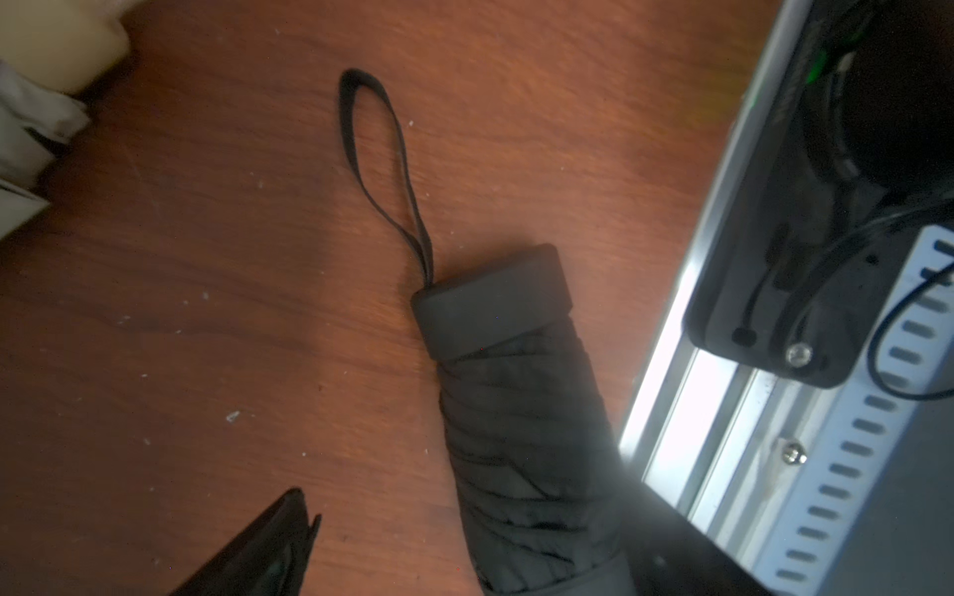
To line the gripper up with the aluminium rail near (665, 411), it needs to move 8.7 cm right.
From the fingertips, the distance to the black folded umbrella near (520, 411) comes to 3.2 cm.
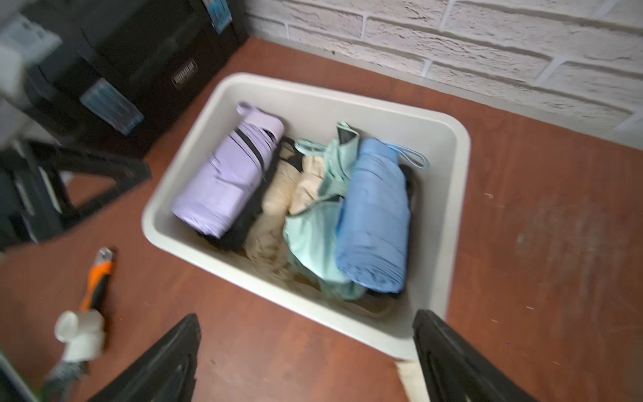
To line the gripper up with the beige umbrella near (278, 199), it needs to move 5.0 cm left.
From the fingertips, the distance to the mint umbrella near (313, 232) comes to 12.4 cm.
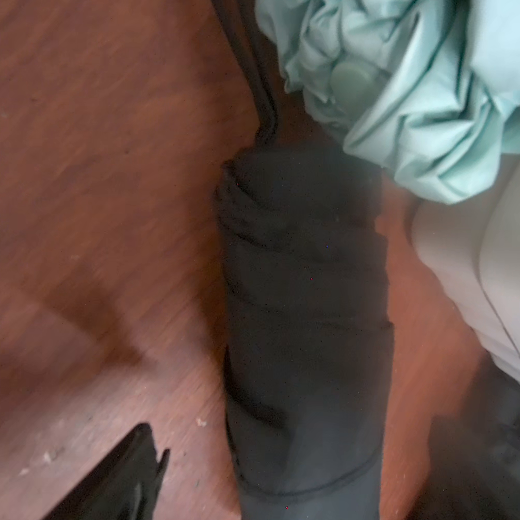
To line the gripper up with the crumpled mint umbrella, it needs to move 2.9 cm right.
